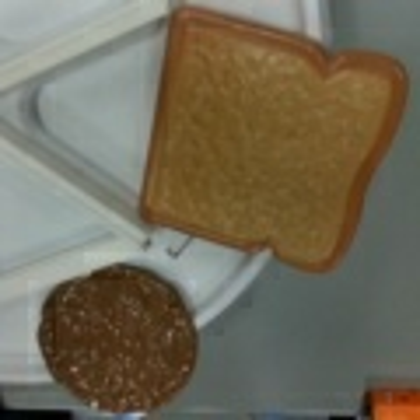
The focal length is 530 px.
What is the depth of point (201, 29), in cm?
17.7
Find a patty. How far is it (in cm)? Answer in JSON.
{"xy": [117, 337], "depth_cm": 24.0}
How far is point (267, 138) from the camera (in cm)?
18.7
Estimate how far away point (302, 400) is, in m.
0.366
